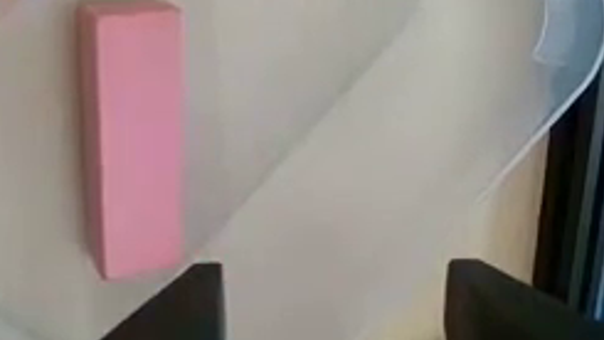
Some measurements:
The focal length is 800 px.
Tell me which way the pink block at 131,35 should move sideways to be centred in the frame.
right

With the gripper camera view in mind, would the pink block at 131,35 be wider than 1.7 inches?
no

